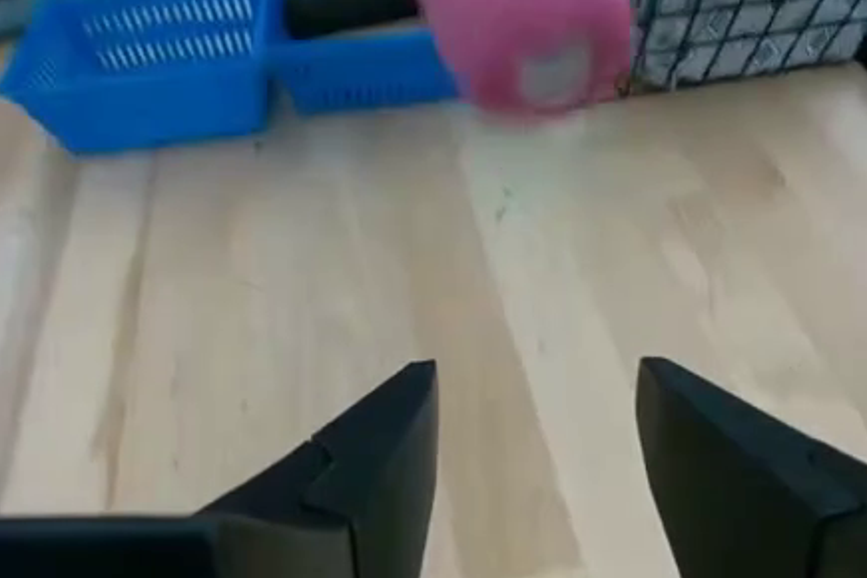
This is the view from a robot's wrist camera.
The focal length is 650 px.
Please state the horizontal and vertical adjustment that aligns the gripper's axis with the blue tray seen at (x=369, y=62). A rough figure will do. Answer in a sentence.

The in-plane displacement from the gripper axis to the blue tray seen at (x=369, y=62) amounts to 8 centimeters to the left and 4 centimeters up.

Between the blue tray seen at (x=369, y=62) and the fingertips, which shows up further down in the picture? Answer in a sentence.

In the picture, the fingertips appear further down.

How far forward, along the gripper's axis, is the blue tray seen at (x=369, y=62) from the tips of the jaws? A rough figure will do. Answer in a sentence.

Ignoring sideways offset, the blue tray seen at (x=369, y=62) is ahead of the fingertips along the gripper's pointing direction by 32 centimeters.

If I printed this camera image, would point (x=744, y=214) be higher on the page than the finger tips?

Yes.

